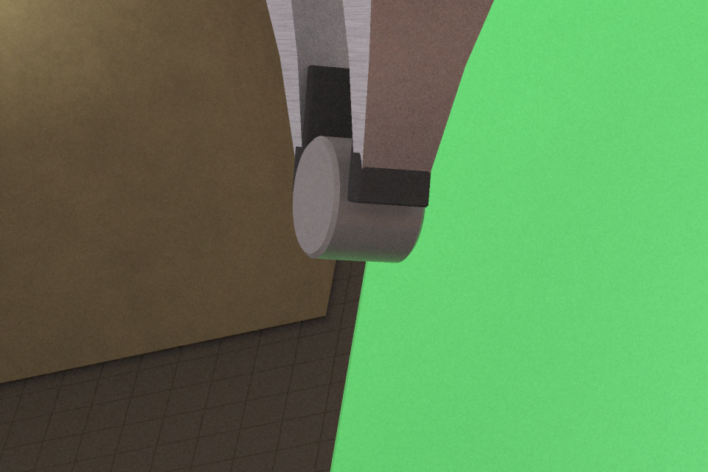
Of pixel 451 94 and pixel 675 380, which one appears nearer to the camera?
pixel 451 94

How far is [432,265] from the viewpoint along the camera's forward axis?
107.0 centimetres

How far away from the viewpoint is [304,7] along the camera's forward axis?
652 millimetres

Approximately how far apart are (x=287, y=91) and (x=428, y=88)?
0.057m

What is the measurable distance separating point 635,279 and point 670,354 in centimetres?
5.4

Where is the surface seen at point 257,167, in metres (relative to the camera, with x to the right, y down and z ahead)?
(-0.098, -0.070, 2.632)

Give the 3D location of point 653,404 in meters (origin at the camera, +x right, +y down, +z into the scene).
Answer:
(0.110, 0.062, 0.949)

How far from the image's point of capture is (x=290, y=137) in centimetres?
274.3

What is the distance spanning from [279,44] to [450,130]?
49.4 cm

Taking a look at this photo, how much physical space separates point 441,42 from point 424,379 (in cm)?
40.9

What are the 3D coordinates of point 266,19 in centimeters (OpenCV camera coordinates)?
(-9.3, -22.9, 275.0)

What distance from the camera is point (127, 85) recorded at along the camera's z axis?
259.1cm

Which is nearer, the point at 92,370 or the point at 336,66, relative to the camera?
the point at 336,66

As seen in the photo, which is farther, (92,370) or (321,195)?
(92,370)

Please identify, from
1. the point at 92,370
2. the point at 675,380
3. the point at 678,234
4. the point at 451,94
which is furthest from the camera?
the point at 92,370

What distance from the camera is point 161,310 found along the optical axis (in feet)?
9.029

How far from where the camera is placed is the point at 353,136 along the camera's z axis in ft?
2.036

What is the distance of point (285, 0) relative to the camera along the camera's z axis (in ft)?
2.146

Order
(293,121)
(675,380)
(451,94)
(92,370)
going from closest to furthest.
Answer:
(451,94) → (293,121) → (675,380) → (92,370)

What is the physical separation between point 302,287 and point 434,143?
2096mm

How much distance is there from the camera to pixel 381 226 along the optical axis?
0.629 metres

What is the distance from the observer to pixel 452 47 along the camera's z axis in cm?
61.3
